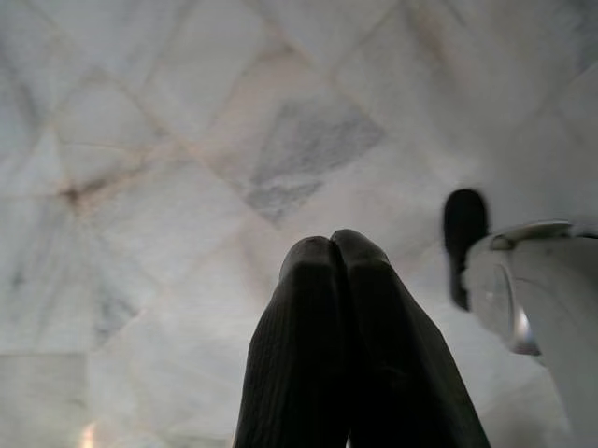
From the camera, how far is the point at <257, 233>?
Approx. 67.7 cm

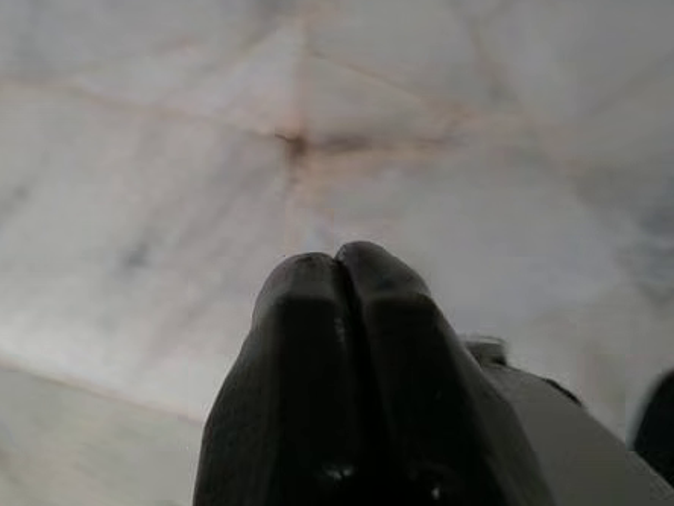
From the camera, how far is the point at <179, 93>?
Approx. 67.1 cm

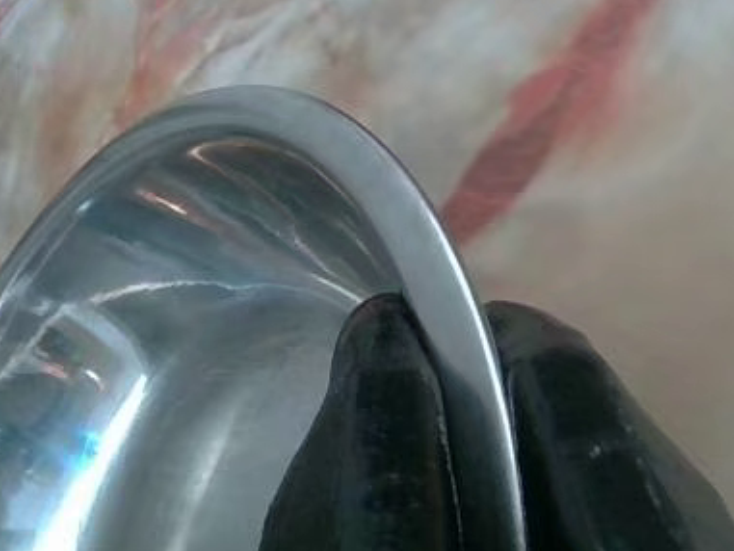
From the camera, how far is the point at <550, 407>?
Approx. 6.9 cm

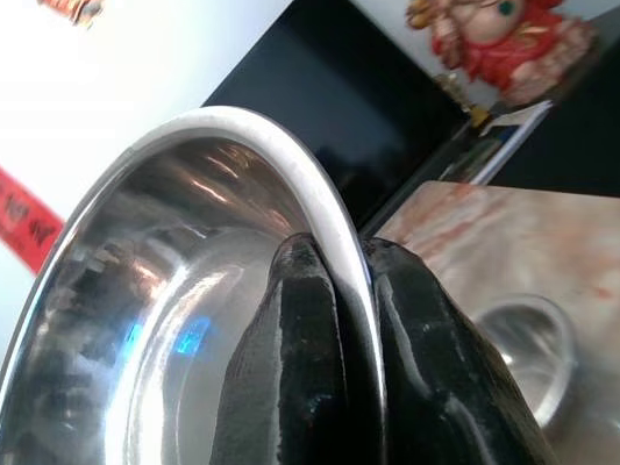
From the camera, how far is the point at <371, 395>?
Approx. 6.6 cm

